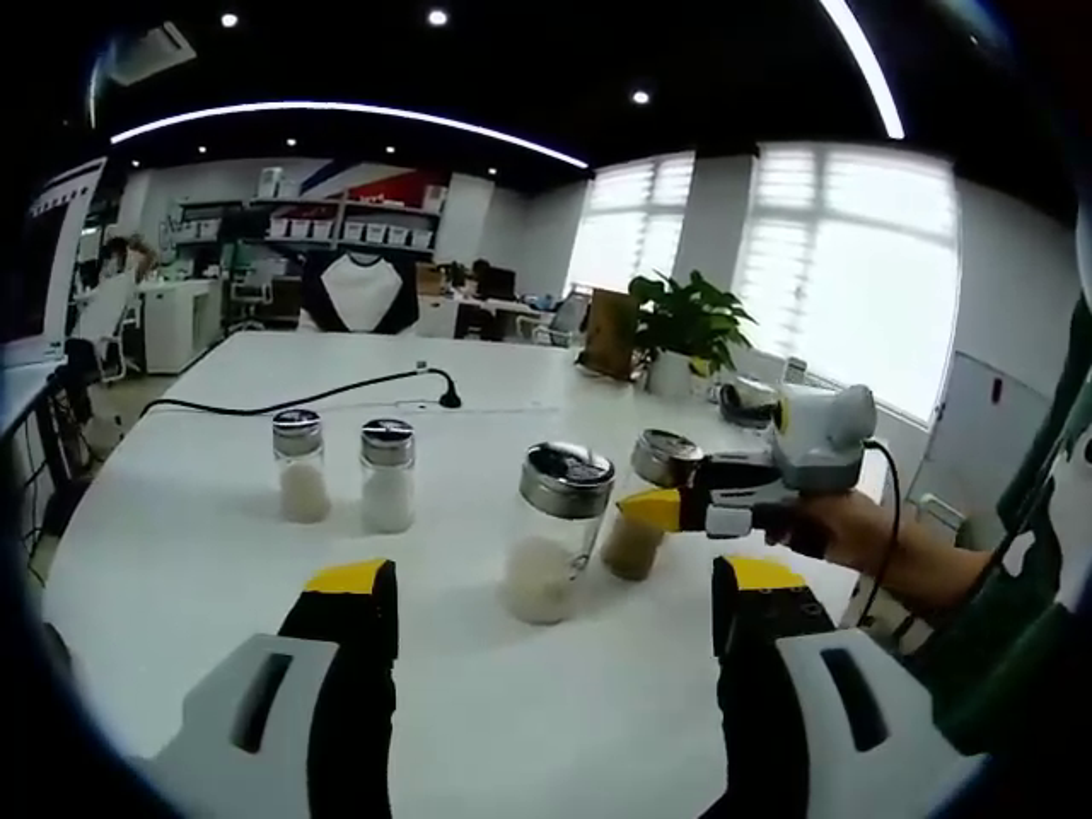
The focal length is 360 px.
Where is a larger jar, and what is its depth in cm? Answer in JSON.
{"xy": [567, 482], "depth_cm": 18.3}
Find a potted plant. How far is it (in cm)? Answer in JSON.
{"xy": [688, 323], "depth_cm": 89.1}
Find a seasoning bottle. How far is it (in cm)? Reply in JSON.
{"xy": [297, 427], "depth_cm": 22.0}
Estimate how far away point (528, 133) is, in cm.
325.2
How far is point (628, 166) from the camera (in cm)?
331.3
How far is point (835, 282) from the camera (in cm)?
171.1
